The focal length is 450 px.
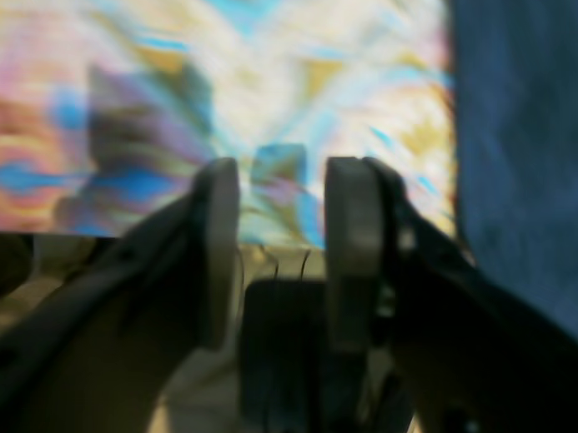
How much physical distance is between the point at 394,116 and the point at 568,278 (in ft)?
0.330

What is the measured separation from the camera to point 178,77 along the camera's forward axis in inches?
5.99

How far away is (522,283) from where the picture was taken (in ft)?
0.600

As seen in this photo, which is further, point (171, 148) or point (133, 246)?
point (171, 148)

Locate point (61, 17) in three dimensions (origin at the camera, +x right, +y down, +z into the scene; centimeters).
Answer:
(-7.2, -6.3, 14.4)

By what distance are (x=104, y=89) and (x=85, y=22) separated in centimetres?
2.1

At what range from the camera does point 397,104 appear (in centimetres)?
15.6

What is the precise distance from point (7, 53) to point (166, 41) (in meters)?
0.052

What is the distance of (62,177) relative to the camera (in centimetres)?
16.7

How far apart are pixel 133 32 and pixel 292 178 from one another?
71 mm

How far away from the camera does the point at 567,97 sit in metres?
0.154

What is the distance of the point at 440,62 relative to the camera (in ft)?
0.491

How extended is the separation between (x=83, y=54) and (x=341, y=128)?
89 mm

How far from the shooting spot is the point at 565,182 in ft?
0.545

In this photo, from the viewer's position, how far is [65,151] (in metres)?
0.163

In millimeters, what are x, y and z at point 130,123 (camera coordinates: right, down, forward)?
(-55, -32, 159)

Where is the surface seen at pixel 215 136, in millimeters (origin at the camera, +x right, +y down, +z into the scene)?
(-26, -28, 160)

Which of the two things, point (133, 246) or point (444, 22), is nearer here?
point (133, 246)

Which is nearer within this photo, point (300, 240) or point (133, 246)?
point (133, 246)

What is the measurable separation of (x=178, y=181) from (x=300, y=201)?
0.046 m

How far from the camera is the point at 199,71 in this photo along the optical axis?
0.151 meters
